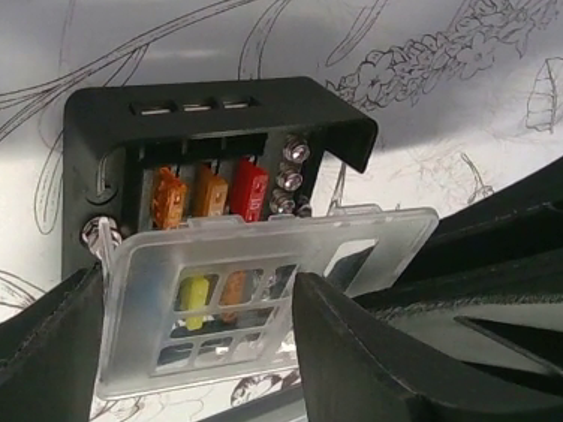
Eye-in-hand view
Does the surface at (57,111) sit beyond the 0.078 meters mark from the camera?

yes

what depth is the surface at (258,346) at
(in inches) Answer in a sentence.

The surface at (258,346) appears at a camera distance of 7.1 inches.

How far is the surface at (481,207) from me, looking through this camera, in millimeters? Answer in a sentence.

The z-distance from the camera to the surface at (481,207) is 186 millimeters.

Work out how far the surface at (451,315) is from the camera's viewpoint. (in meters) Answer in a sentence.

From the lens, the surface at (451,315) is about 0.171 meters away.

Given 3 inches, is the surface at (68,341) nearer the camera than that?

no

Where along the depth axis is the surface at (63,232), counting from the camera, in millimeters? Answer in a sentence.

Looking through the camera, the surface at (63,232) is about 178 millimeters away.

